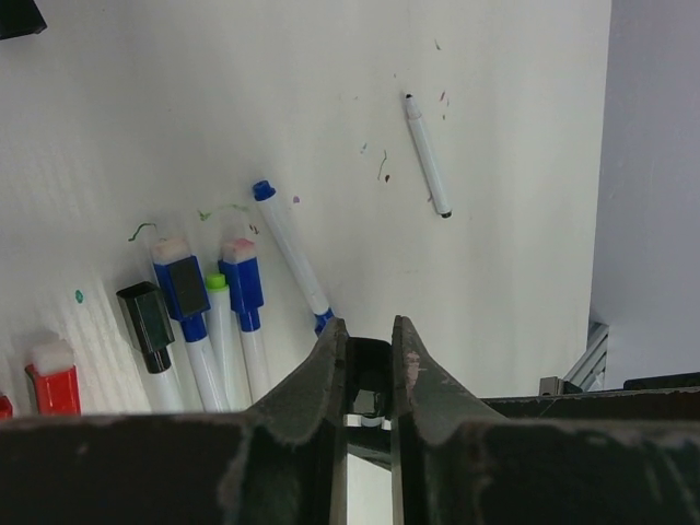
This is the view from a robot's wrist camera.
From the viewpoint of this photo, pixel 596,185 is 52.3 cm away.
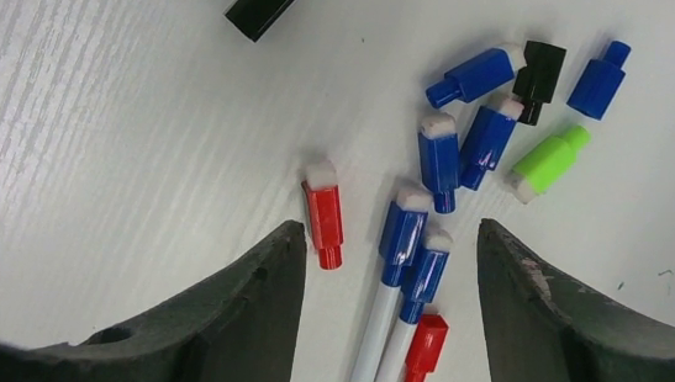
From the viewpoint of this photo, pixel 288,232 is 13.4 cm away.
